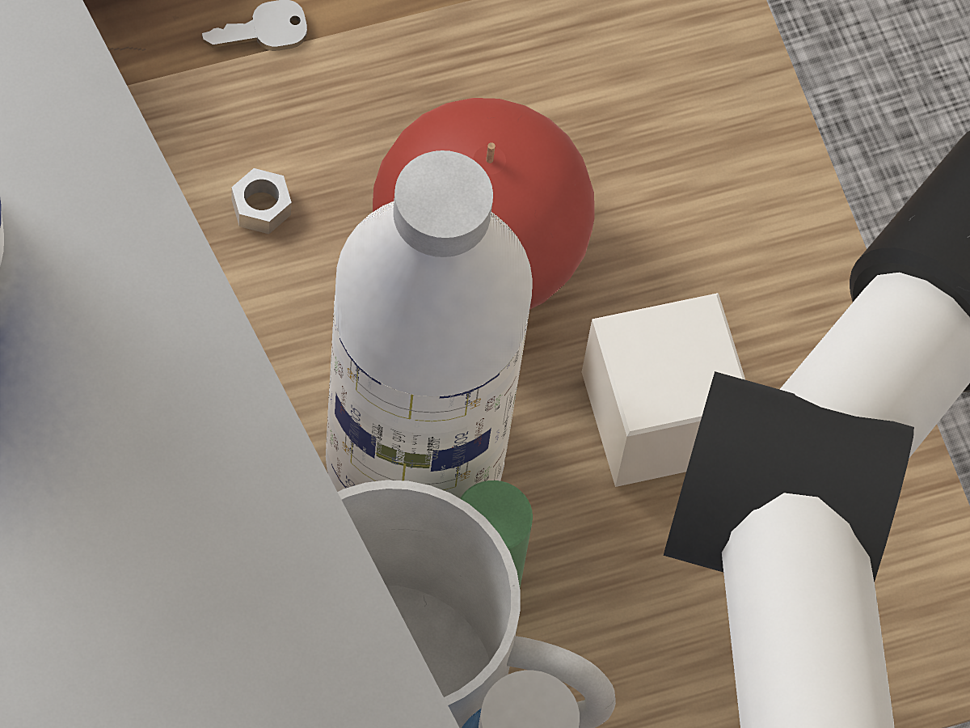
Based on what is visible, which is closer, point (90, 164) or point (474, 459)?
point (90, 164)

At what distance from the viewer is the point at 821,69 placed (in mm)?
2494

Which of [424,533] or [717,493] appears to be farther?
[424,533]

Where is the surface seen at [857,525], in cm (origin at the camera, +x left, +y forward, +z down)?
(-9.9, 102.0, 4.3)

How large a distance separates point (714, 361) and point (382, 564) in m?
0.134

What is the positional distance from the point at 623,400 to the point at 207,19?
0.761 feet

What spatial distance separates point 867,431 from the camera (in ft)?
3.384

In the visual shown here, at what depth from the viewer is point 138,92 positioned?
1404 millimetres

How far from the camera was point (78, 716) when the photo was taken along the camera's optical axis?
0.936 metres

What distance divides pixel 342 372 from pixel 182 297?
27.1 centimetres

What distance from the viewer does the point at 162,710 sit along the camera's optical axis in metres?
0.938

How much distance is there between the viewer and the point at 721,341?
52.17 inches

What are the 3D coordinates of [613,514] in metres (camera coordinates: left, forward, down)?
(-0.045, 1.345, 0.053)

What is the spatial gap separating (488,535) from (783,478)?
237 millimetres

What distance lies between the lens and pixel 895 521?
135.0 cm

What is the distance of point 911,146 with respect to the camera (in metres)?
2.474

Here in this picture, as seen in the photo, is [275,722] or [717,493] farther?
[717,493]
